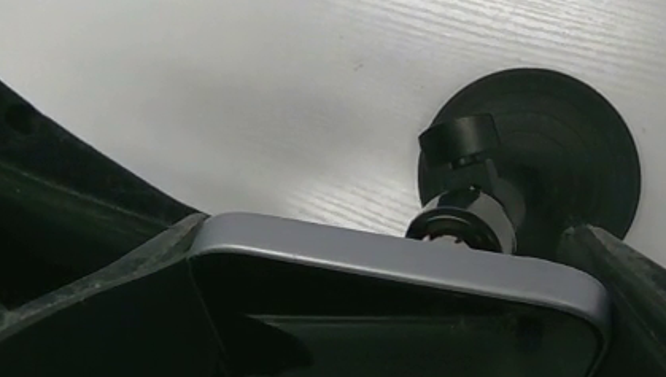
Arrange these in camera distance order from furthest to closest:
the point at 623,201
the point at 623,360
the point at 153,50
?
1. the point at 153,50
2. the point at 623,201
3. the point at 623,360

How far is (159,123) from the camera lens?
1.386 feet

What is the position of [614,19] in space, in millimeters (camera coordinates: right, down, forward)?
(141, -84, 327)

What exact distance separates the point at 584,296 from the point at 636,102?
258 mm

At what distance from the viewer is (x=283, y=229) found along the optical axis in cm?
11.3

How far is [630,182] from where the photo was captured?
0.329 metres

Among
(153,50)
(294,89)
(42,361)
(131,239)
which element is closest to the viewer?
(42,361)

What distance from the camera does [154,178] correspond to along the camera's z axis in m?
0.429

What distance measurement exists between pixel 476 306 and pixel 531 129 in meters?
0.247

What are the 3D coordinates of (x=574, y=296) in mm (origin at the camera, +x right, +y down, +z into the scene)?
(38, 17, 105)

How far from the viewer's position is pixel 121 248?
15.9cm

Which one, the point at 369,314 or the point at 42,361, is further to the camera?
the point at 369,314

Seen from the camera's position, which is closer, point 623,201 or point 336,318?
point 336,318

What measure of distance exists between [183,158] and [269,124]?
0.059 m

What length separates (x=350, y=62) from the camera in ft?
1.237

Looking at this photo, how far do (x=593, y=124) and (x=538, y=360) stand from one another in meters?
0.244

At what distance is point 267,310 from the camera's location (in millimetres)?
120

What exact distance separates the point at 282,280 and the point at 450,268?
2.7 centimetres

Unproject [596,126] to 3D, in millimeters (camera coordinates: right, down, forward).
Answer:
(132, -31, 329)

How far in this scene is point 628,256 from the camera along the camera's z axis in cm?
11.1

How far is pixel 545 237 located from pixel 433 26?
0.125m

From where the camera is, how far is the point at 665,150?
1.071 ft

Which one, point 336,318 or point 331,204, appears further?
point 331,204
